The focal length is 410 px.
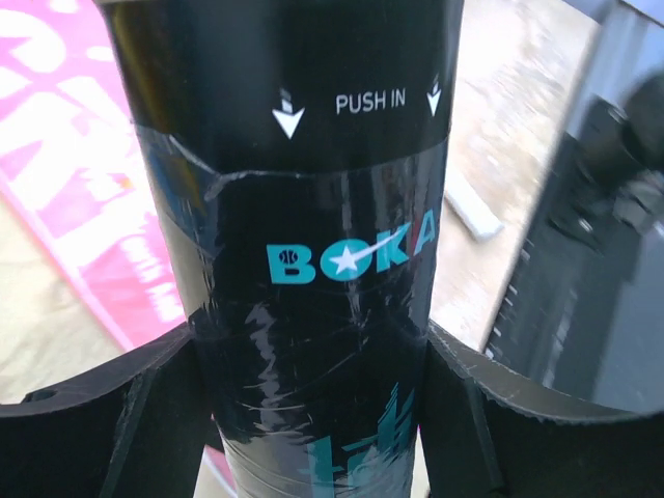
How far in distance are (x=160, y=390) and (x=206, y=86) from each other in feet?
0.22

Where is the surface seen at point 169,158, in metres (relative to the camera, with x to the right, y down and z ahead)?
(-0.030, -0.017, 0.071)

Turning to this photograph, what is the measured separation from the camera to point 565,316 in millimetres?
404

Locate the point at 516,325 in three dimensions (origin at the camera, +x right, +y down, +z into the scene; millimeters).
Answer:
(174, 71, 394)

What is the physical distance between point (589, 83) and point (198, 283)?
1.970 ft

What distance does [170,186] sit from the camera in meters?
0.07

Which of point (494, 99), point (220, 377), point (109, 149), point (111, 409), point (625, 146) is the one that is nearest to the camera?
point (111, 409)

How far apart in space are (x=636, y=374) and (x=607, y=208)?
7.11 inches

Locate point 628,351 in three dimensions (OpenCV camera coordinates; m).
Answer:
(0.293, 0.100, 0.405)

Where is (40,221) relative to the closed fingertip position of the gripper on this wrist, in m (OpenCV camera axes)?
(-0.232, -0.049, 0.174)

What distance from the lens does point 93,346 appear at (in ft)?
1.04

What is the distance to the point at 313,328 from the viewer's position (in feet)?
0.26

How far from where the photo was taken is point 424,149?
0.07 meters

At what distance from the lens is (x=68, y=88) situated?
0.35 metres

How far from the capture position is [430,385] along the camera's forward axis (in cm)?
11.3

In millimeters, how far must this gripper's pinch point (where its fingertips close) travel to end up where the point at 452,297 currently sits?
273

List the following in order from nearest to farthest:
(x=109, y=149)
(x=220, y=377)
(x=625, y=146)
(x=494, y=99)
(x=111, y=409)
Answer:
(x=111, y=409) < (x=220, y=377) < (x=109, y=149) < (x=625, y=146) < (x=494, y=99)

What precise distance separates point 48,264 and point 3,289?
0.116ft

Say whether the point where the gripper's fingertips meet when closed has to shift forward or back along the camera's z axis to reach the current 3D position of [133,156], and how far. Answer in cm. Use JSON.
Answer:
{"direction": "forward", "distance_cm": 20.0}

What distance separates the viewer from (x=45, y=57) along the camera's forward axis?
13.90 inches

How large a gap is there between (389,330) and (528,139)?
463 mm

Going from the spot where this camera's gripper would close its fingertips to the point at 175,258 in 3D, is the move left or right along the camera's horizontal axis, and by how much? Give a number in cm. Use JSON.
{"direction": "left", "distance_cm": 2.7}

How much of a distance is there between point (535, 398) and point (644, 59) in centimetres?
66.7

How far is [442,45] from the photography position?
0.07 meters

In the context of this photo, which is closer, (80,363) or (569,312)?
(80,363)

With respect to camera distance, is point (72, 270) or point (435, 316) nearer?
point (72, 270)

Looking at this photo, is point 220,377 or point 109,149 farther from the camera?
point 109,149
